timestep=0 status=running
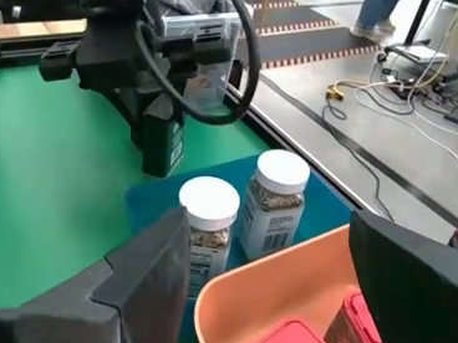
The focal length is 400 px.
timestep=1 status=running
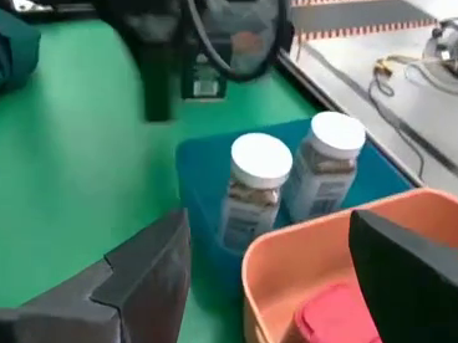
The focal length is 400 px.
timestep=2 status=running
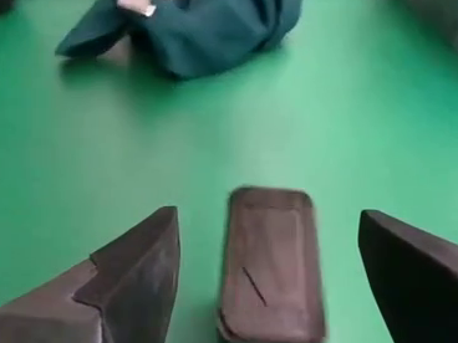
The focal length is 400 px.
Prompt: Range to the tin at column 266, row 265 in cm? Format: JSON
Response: {"value_cm": 12.6}

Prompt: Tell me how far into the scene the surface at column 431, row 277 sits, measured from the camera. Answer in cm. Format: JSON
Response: {"value_cm": 7.2}

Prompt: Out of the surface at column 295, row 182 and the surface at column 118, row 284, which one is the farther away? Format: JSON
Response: {"value": "surface at column 295, row 182"}

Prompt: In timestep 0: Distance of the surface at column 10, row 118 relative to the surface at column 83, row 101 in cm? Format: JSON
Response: {"value_cm": 9.9}

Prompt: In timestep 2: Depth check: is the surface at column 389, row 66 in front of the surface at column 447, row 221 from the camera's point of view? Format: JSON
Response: {"value": false}

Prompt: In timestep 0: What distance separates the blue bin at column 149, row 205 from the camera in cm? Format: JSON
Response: {"value_cm": 37.6}

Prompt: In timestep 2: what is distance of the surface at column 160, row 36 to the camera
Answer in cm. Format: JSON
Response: {"value_cm": 31.6}

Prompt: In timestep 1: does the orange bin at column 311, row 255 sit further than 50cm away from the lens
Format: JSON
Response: {"value": false}

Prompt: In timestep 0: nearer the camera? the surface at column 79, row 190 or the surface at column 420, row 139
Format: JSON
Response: {"value": "surface at column 79, row 190"}

